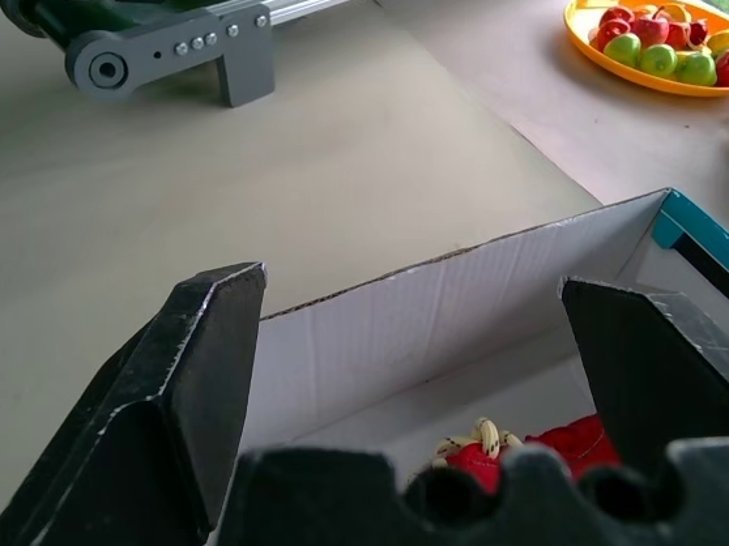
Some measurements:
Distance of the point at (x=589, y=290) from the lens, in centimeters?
9.2
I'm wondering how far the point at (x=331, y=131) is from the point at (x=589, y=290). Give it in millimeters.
301
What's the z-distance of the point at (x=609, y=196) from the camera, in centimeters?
34.7
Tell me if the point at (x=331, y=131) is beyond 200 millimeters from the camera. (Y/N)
Y
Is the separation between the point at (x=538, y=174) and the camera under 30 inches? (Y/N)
Y
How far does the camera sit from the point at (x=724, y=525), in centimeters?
4.3
